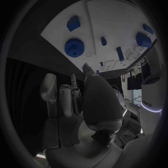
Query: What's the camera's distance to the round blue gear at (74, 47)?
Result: Its depth is about 11.0 centimetres.
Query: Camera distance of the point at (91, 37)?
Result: I'd say 10.1 centimetres.
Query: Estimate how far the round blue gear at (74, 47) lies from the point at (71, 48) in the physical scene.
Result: Looks like 0.9 centimetres.
